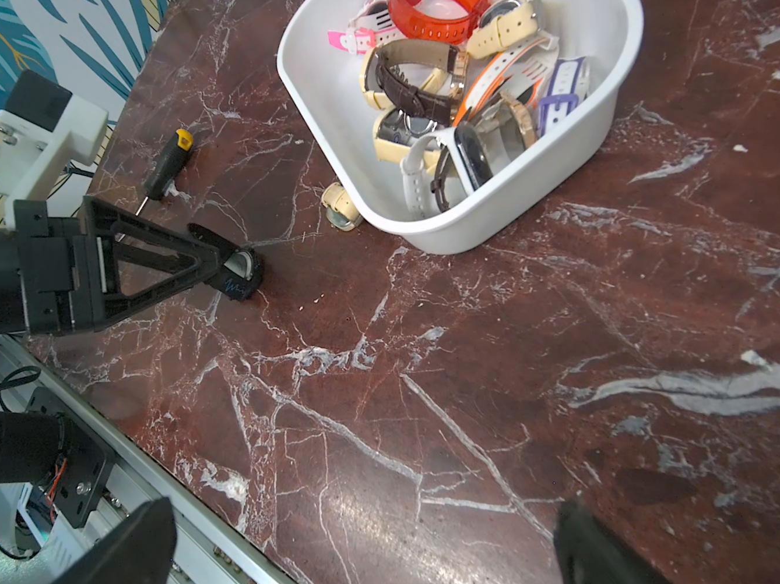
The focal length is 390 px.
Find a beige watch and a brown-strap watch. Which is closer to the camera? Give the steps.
Beige watch: at (512, 19), depth ≈ 21.8 cm
Brown-strap watch: at (430, 53), depth ≈ 28.6 cm
Comparison: 21.8 < 28.6
Answer: beige watch
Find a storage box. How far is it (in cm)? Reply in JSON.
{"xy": [593, 7], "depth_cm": 20.6}
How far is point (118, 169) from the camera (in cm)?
56.9
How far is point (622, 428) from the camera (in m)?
0.193
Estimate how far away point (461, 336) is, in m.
0.246
